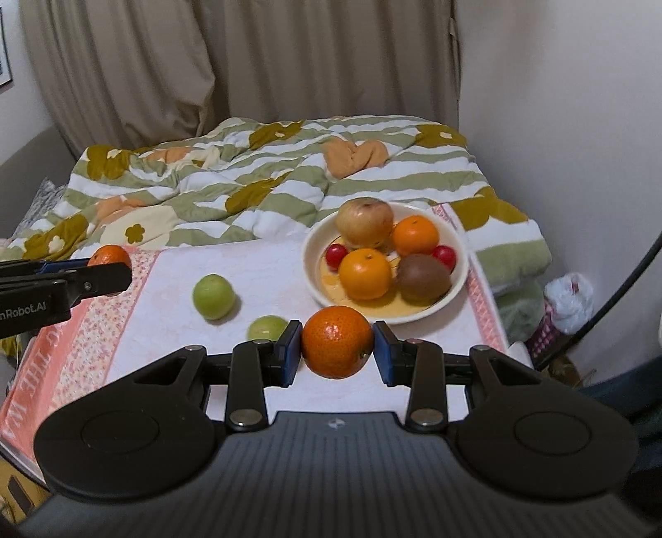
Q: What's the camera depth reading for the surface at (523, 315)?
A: 23 in.
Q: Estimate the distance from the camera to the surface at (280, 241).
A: 18 in.
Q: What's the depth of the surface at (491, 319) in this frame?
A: 12 in.
